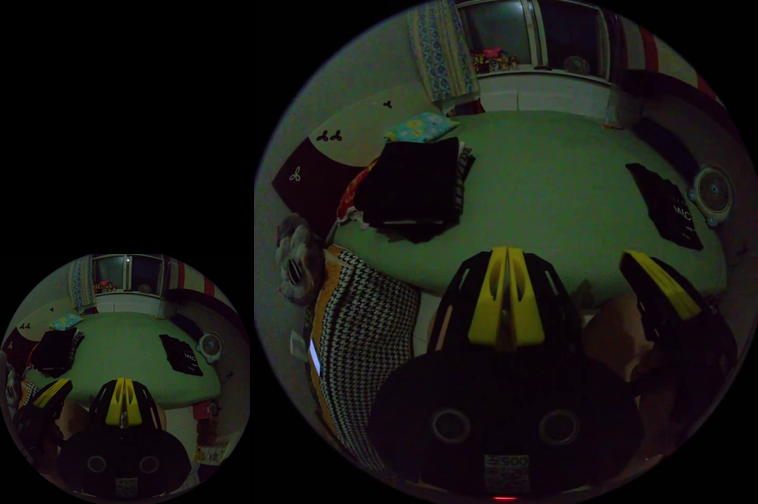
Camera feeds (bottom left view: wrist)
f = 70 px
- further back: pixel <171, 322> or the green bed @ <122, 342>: pixel <171, 322>
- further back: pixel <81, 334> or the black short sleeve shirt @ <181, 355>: pixel <81, 334>
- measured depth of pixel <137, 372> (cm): 55.6
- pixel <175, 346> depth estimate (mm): 666
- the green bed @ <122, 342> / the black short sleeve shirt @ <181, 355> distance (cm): 64.8
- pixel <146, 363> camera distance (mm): 592
